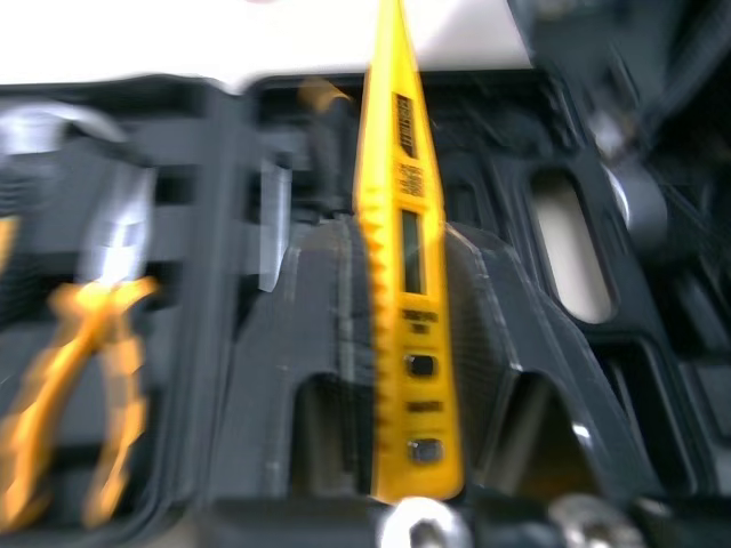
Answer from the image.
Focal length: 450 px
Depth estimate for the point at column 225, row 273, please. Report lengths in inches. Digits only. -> 6.7
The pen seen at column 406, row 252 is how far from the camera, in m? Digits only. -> 0.082
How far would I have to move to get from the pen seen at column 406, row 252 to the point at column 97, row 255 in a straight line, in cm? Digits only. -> 14.8
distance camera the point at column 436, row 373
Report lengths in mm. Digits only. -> 79
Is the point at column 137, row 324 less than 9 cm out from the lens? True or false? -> False.
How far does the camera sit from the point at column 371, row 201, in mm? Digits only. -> 86
